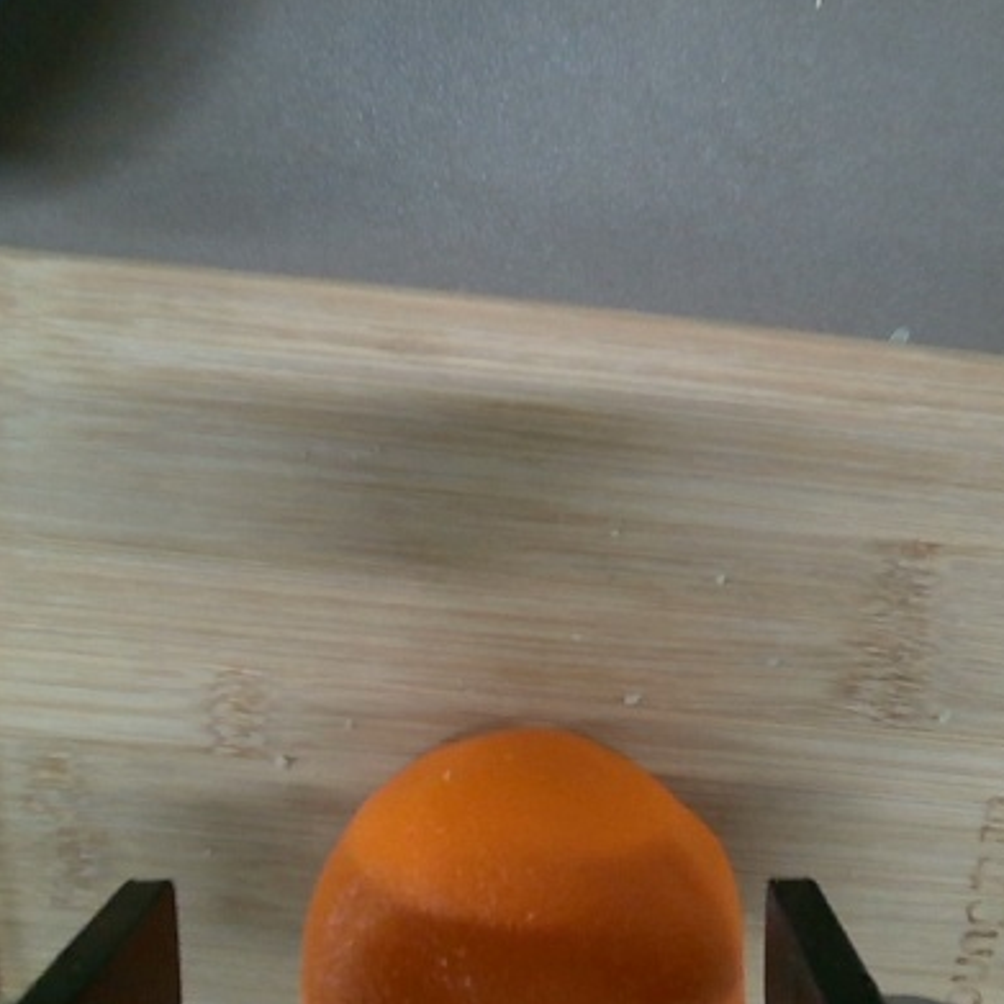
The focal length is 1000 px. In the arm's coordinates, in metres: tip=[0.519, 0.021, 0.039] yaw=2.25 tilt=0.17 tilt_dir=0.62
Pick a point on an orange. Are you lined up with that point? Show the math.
Orange: pixel (519, 948)
Where the gripper would land: (474, 900)
Error right in the image ≈ 0.008 m
Error up in the image ≈ 0.005 m (measured in the arm's xy plane; from this camera angle, the point appears below the landing spot)
Image right, in the arm's axes = (cos(yaw), sin(yaw)) = (cos(2.25), sin(2.25)) = (-0.628, 0.778)
Image up, in the arm's axes = (-sin(yaw), cos(yaw)) = (-0.778, -0.628)
Move = error right · image right + error up · image up = 0.008 · (-0.628, 0.778) + 0.005 · (-0.778, -0.628) = (-0.009, 0.003) m
New position = tip + move = (0.519, 0.021) + (-0.009, 0.003) = (0.510, 0.024) m
Length of the move = √((-0.009)² + 0.003²) = 0.009 m
Lined up (within 0.02 m)? 0.009 < 0.02, so yes
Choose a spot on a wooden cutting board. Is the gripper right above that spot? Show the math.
Wooden cutting board: pixel (299, 532)
Where the gripper would land: (474, 900)
Error right in the image ≈ -0.033 m
Error up in the image ≈ 0.055 m
Image right, in the arm's axes = (cos(yaw), sin(yaw)) = (cos(2.25), sin(2.25)) = (-0.628, 0.778)
Image up, in the arm's axes = (-sin(yaw), cos(yaw)) = (-0.778, -0.628)
Move = error right · image right + error up · image up = -0.033 · (-0.628, 0.778) + 0.055 · (-0.778, -0.628) = (-0.022, -0.060) m
New position = tip + move = (0.519, 0.021) + (-0.022, -0.060) = (0.497, -0.039) m
Length of the move = √((-0.022)² + (-0.060)²) = 0.064 m
Lined up (within 0.02 m)? 0.064 ≥ 0.02, so no
